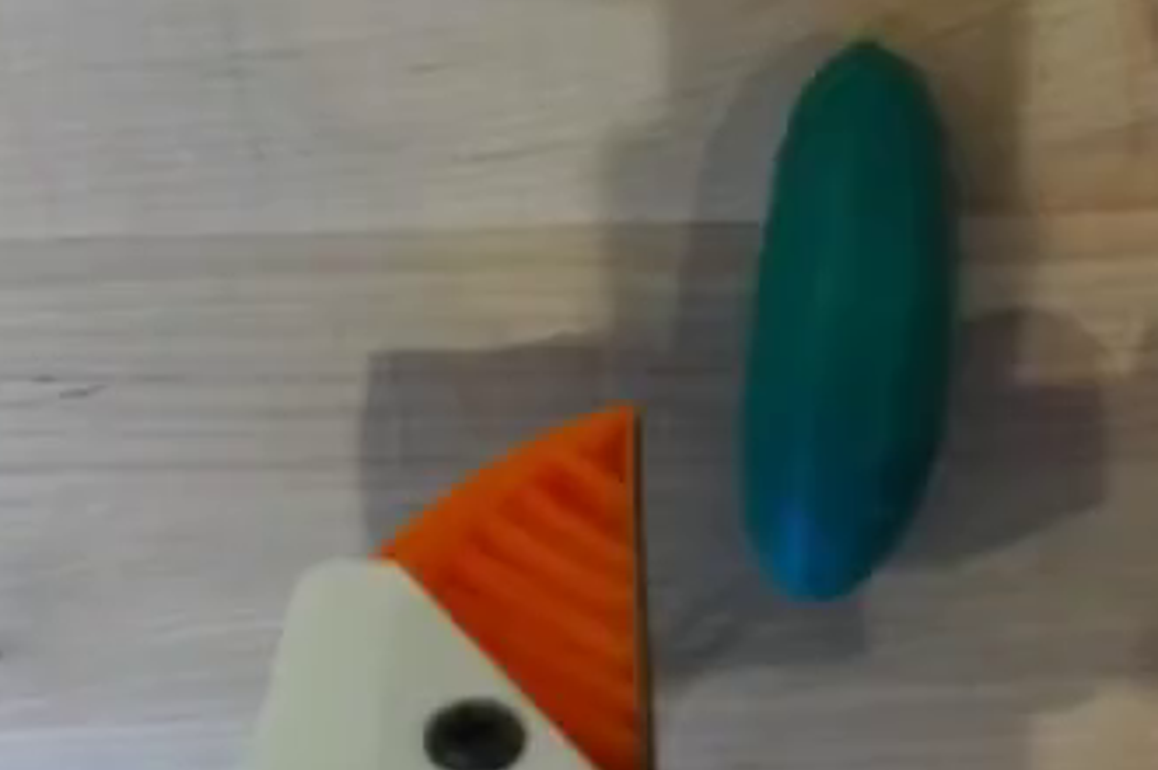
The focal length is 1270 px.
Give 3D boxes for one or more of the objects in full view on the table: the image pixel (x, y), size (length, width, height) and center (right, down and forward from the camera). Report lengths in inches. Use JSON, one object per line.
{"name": "green toy cucumber", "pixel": [848, 379], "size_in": [3.0, 1.1, 1.4], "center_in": [1.6, -0.4, 7.7]}

